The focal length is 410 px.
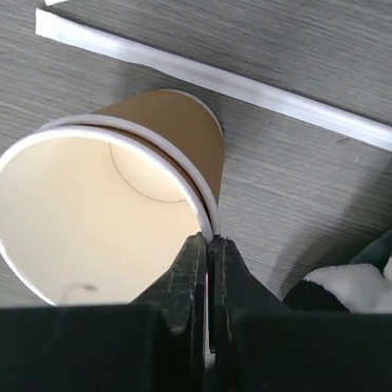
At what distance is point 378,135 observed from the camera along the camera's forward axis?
0.705ft

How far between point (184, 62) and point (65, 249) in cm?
11.3

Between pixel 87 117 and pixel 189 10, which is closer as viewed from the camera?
pixel 87 117

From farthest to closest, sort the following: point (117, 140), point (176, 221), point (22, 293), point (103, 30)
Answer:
point (22, 293)
point (103, 30)
point (176, 221)
point (117, 140)

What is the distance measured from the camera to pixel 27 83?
0.805ft

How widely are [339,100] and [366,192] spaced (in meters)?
0.058

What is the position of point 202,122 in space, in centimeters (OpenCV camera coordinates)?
(0.3, -3.5, 19.7)

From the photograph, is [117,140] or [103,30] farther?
[103,30]

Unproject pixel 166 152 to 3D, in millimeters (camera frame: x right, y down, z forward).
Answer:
(-9, -14, 134)

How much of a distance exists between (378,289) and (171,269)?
6.08 inches

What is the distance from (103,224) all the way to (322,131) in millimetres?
126

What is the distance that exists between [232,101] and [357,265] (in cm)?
11.7

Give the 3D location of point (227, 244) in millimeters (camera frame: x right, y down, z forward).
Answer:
(10, 16, 132)

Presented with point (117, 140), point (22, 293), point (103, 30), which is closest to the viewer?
point (117, 140)

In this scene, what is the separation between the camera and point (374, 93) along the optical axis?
208mm

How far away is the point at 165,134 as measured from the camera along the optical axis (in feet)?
0.476

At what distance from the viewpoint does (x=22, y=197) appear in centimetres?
15.7

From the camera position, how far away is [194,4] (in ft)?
0.675

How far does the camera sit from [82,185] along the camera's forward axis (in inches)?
7.37

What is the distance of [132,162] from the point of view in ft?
0.667

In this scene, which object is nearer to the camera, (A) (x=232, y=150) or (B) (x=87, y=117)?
(B) (x=87, y=117)

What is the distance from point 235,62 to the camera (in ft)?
0.706

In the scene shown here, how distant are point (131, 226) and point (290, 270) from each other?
124mm
